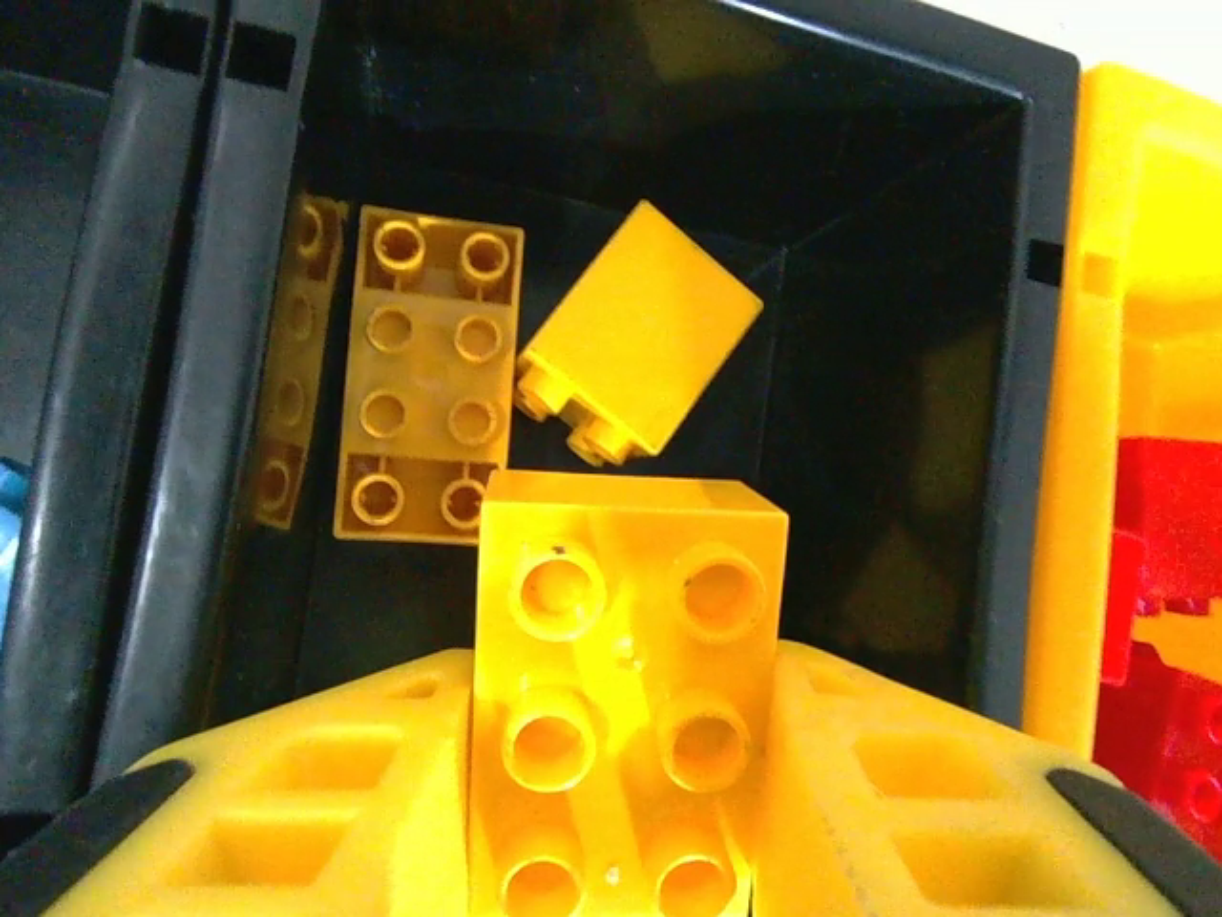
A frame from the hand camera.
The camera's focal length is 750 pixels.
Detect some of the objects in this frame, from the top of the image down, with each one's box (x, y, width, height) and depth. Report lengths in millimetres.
black plastic bin: [94, 0, 983, 779], 141 mm
black plastic bin: [0, 0, 214, 848], 150 mm
red toy brick: [1113, 437, 109, 176], 174 mm
red toy brick: [1100, 531, 48, 155], 155 mm
red toy brick: [1094, 642, 128, 218], 157 mm

